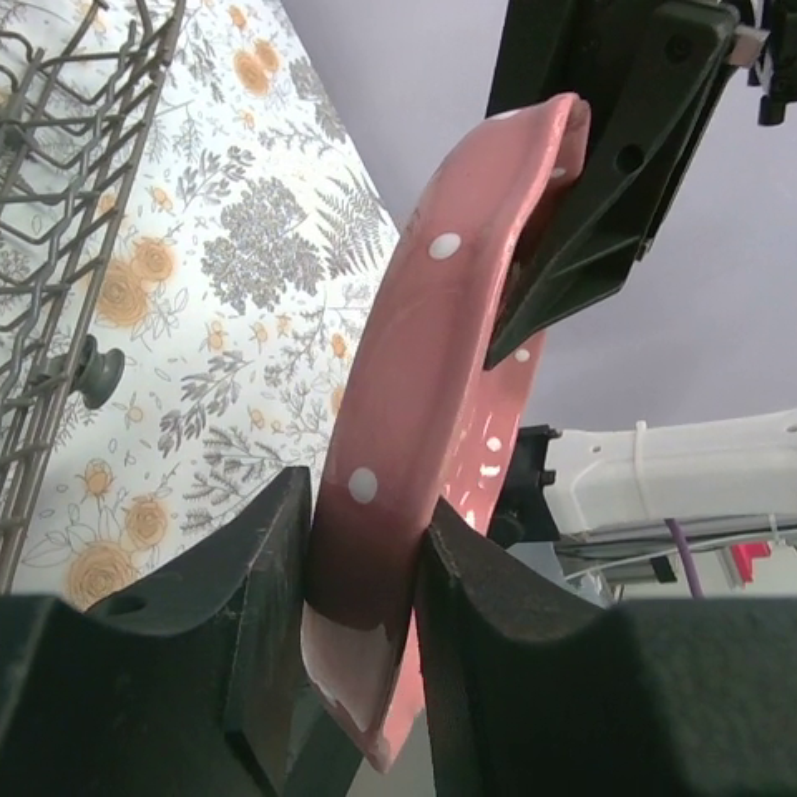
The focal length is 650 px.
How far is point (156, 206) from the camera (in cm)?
44.2
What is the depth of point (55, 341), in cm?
35.8
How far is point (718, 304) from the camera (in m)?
0.655
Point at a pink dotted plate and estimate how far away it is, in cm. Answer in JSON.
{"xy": [427, 422], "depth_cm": 11.0}
